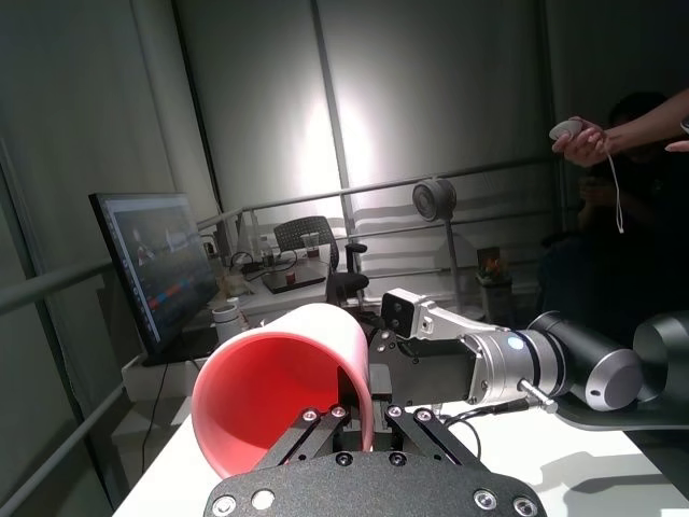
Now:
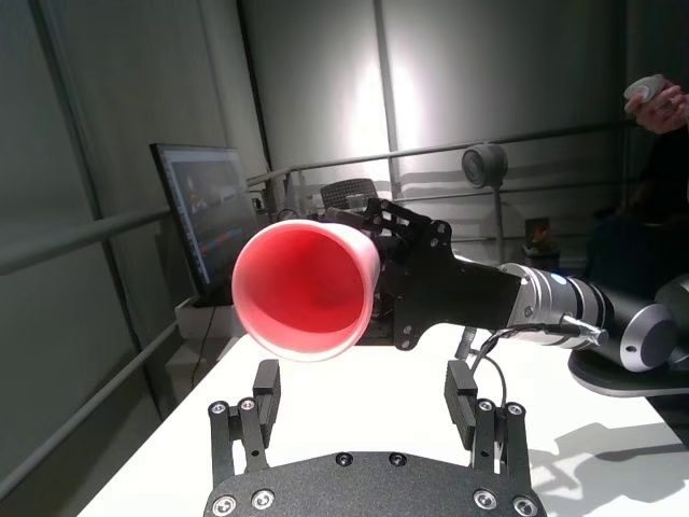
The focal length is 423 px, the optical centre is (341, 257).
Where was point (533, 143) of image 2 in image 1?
[478, 176]
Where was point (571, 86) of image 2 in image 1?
[508, 123]
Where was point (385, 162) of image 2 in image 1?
[338, 199]
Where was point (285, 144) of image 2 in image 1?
[236, 185]
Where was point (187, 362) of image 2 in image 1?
[137, 430]
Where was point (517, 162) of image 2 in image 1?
[464, 194]
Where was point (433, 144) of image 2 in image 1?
[383, 180]
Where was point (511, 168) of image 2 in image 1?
[460, 201]
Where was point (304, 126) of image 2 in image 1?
[254, 166]
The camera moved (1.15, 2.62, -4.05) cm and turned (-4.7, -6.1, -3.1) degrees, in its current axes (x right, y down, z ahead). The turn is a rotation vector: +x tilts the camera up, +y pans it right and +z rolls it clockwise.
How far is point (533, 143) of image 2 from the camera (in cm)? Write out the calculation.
Match in image 1: (478, 176)
Lens distortion: small
Corrected for the turn = (478, 176) rotated by (4.7, 6.1, 3.1) degrees = (538, 144)
Parallax in x = 538 − 533 = 5 px, too small to triangulate
Depth by eye ≈ 292.0 cm
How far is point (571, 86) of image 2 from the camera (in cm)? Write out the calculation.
Match in image 1: (508, 123)
Lens distortion: small
Corrected for the turn = (508, 123) rotated by (4.7, 6.1, 3.1) degrees = (577, 87)
Parallax in x = 577 − 571 = 6 px, too small to triangulate
Depth by eye ≈ 275.0 cm
